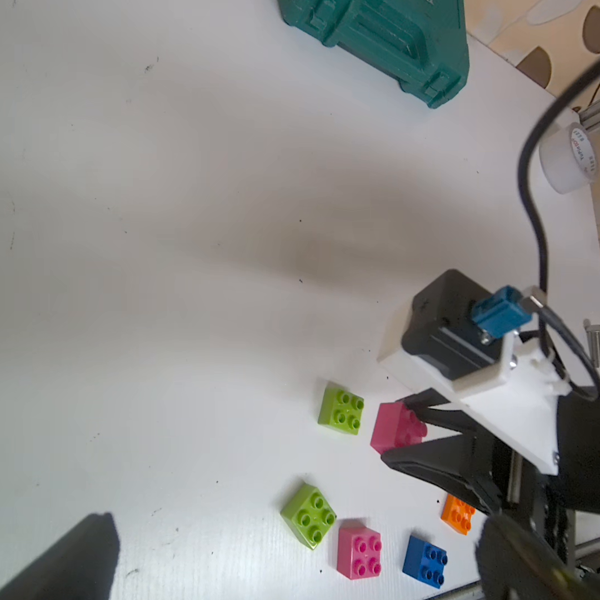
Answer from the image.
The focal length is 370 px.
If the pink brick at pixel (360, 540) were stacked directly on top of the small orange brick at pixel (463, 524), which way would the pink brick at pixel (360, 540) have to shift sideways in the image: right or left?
Right.
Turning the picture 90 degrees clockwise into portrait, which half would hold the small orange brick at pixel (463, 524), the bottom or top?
Bottom.
